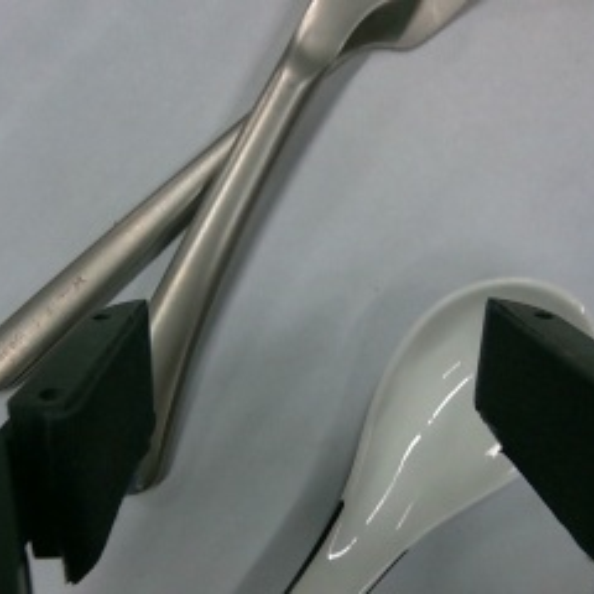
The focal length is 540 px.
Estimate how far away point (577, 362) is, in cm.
7.4
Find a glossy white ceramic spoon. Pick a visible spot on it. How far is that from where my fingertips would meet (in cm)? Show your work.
Where the fingertips would meet: at (320, 333), depth ≈ 11.4 cm
Glossy white ceramic spoon: at (429, 466), depth ≈ 13.5 cm
Ahead = object depth - fingertip depth = 13.5 - 11.4 = 2.1 cm
Right of the fingertips ≈ 2.9 cm
Down from the fingertips ≈ 3.5 cm
Distance = sqrt(ahead^2 + right^2 + down^2) = sqrt(2.1^2 + 2.9^2 + 3.5^2) = 5.0 cm
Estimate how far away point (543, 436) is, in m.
0.079
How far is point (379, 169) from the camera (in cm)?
13.7
